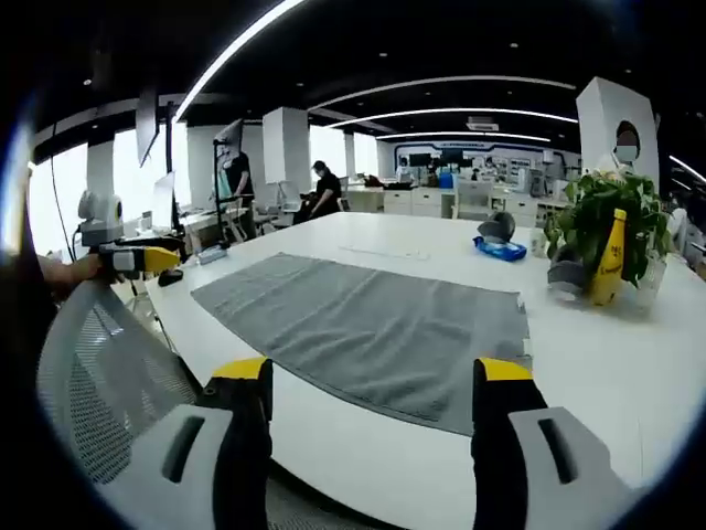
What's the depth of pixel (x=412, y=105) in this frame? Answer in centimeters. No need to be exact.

It's about 439cm away.

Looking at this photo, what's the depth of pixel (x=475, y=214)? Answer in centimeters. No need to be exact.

253cm.

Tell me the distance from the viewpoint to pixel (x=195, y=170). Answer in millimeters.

3437mm, roughly.

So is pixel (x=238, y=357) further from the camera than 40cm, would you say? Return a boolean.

false

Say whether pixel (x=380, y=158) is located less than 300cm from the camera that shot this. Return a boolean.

false

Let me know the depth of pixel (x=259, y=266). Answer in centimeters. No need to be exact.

I'd estimate 63cm.

